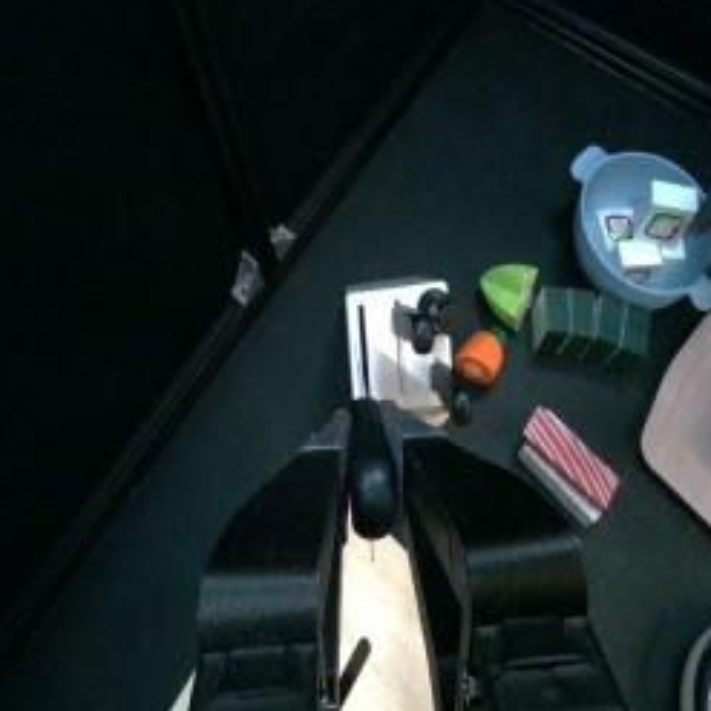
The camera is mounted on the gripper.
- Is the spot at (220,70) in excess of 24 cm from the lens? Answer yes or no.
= Yes.
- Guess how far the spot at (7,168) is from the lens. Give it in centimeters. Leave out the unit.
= 24.3
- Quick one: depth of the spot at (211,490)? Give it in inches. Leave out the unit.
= 16.4
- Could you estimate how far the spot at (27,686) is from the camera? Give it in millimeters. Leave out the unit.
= 376
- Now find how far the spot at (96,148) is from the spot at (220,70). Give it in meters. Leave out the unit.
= 0.089
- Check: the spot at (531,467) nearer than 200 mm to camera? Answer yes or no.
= No.
